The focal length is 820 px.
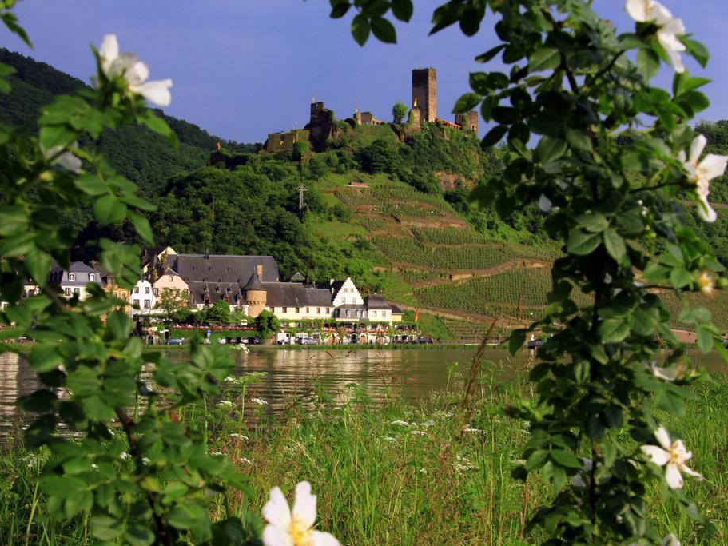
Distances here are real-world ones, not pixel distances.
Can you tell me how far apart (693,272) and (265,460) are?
10.1 ft

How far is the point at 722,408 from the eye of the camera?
295 inches

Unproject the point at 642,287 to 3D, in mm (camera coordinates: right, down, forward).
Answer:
(502, 26, 1482)

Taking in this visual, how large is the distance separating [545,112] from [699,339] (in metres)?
0.47

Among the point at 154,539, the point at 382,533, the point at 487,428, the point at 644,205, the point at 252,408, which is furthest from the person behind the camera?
the point at 252,408

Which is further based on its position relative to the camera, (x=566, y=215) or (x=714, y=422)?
(x=714, y=422)

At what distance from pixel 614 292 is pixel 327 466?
3.34m

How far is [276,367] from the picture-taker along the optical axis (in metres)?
22.7

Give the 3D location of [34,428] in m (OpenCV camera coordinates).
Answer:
(-0.51, 0.24, 1.28)

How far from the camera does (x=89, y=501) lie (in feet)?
3.93

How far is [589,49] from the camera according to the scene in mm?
1404

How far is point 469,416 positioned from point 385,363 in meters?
3.68

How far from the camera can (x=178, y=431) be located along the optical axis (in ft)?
4.22

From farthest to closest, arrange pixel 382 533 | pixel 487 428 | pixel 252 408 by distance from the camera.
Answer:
1. pixel 252 408
2. pixel 487 428
3. pixel 382 533

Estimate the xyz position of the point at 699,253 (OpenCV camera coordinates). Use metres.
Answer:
(0.57, -0.03, 1.40)

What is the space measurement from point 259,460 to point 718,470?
2192mm

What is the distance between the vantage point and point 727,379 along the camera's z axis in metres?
9.66

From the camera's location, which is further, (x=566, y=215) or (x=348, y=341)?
(x=348, y=341)

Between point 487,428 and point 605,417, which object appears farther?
point 487,428

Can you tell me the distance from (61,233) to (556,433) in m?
0.96

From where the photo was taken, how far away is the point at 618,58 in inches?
58.8

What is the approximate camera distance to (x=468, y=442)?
16.2ft

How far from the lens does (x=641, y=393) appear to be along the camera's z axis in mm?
1596
